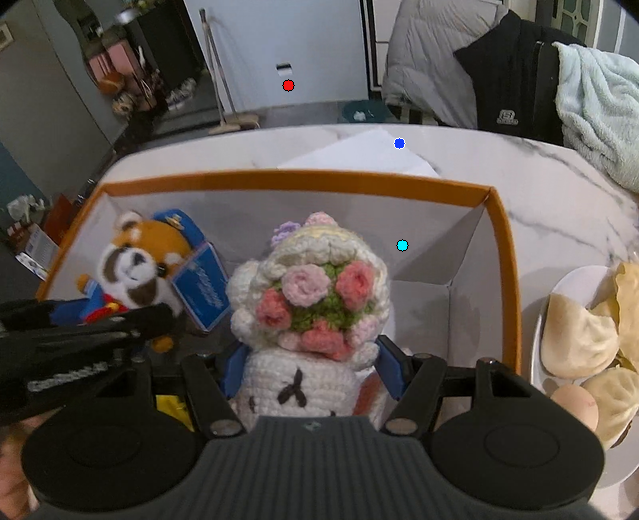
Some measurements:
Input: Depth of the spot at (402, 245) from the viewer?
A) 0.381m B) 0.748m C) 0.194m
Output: C
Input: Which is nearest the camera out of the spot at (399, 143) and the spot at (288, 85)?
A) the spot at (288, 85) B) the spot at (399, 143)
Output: B
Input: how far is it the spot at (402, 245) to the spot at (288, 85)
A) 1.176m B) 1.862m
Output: B
